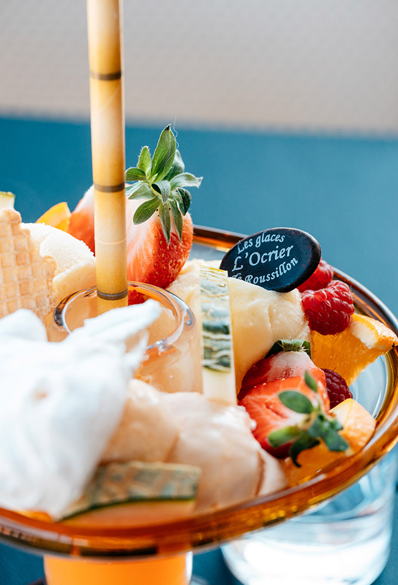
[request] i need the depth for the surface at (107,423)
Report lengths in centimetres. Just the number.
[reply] 23.2
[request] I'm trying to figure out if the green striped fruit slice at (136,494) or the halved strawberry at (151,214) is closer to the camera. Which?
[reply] green striped fruit slice
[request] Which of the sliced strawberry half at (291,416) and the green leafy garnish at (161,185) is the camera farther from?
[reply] green leafy garnish
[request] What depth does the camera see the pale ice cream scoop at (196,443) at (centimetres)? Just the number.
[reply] 25.3
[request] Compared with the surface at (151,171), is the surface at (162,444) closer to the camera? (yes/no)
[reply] Yes.
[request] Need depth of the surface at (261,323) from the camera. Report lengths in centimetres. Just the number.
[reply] 33.1
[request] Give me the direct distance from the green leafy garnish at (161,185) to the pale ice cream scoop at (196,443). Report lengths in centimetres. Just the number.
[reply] 11.8
